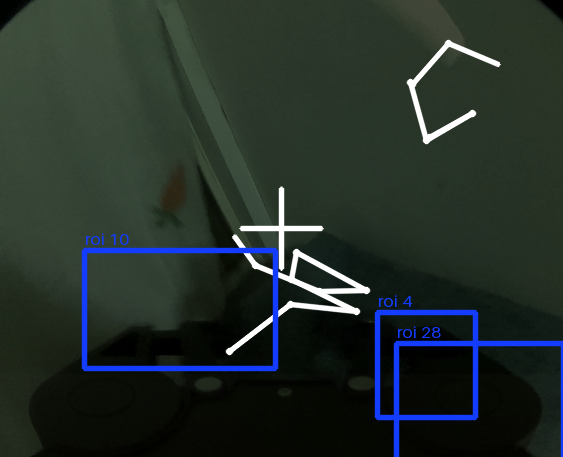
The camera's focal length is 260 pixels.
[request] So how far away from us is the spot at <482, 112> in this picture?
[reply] I'd say 94 mm.
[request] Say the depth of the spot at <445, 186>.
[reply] Its depth is about 139 mm.
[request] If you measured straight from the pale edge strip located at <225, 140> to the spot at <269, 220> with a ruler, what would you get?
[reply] I'd say 108 mm.
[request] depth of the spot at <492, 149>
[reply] I'd estimate 101 mm.
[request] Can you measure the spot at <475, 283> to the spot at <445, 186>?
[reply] I'd say 81 mm.
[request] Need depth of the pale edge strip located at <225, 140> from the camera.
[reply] The depth is 258 mm.
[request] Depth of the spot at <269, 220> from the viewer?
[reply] I'd estimate 312 mm.
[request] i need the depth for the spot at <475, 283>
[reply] The depth is 158 mm.
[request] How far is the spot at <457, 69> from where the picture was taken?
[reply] Around 89 mm.
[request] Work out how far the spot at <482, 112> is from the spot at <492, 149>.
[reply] About 21 mm.
